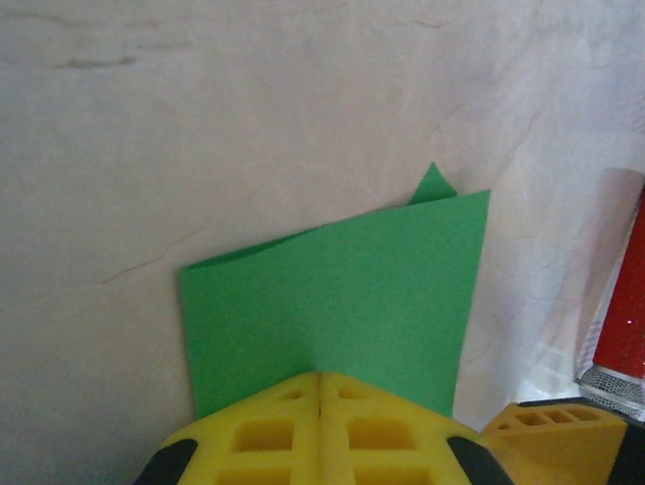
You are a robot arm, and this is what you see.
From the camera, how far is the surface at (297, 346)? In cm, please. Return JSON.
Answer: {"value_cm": 8.5}
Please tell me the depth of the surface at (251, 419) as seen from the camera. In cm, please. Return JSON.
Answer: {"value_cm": 7.1}
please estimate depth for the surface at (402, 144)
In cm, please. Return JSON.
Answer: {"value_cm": 9.6}
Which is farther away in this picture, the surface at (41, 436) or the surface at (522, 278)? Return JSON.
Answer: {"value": "surface at (522, 278)"}
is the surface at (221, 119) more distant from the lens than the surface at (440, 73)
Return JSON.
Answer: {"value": false}
